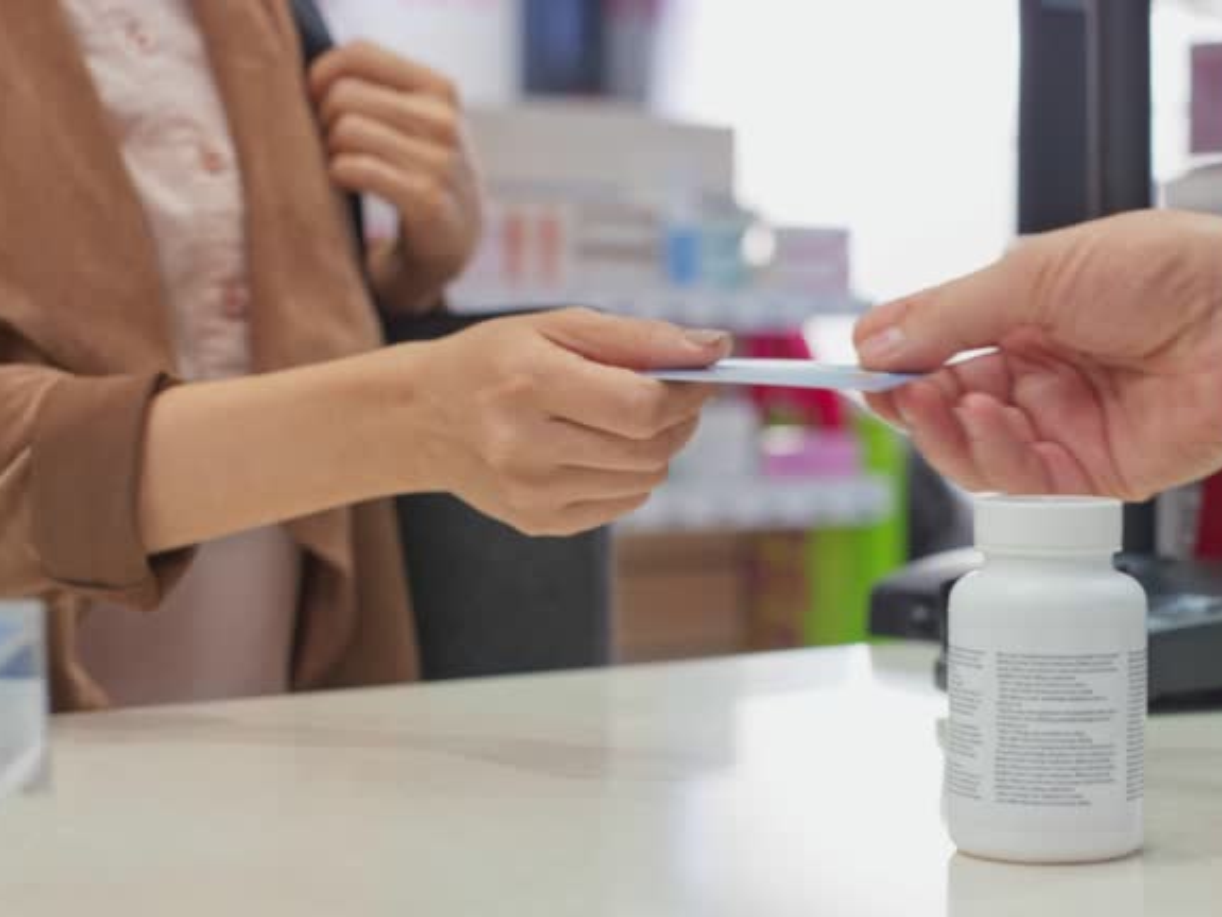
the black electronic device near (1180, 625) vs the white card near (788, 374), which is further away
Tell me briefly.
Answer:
Farther: the black electronic device
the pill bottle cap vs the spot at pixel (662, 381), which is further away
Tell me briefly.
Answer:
Farther: the spot at pixel (662, 381)
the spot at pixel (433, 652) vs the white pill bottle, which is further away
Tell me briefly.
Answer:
Farther: the spot at pixel (433, 652)
